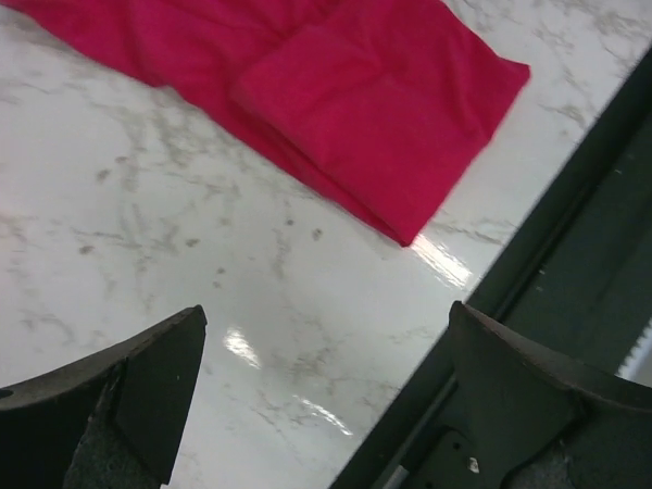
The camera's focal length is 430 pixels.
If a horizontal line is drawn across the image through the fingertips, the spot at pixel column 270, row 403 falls below it.
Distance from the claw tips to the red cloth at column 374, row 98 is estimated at 25.9 cm.
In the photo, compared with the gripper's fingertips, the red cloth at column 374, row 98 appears higher.
